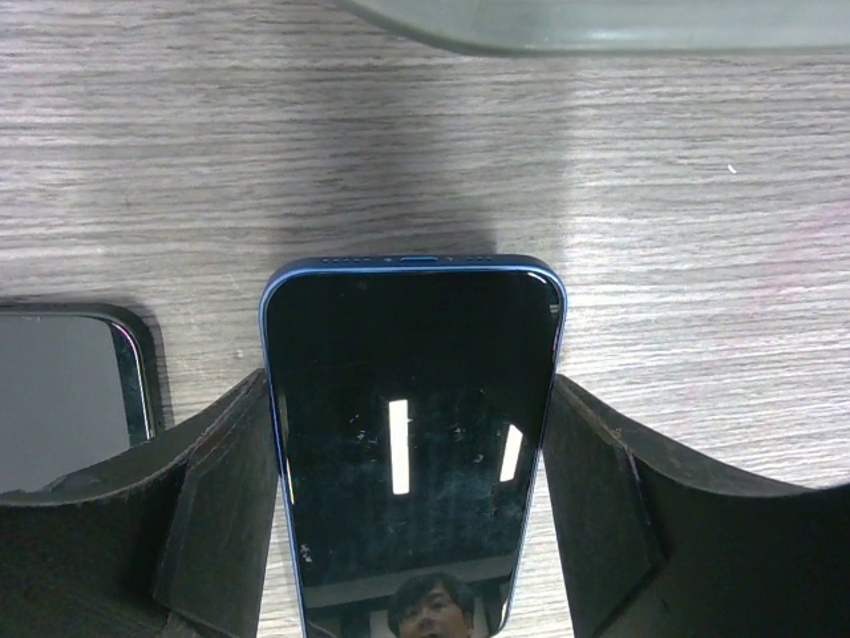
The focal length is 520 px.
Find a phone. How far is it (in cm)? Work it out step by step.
Position in the image: (412, 364)
Edge pixels: (278, 446), (539, 446)
Size in the image = 539 - 278 = 261 px
True size ~ 6.9 cm
Distance = focal length * true size / size in the image = 520 * 6.9 / 261 = 13.7 cm
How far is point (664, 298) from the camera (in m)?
0.158
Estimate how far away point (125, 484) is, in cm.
7.2
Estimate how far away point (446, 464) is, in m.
0.139
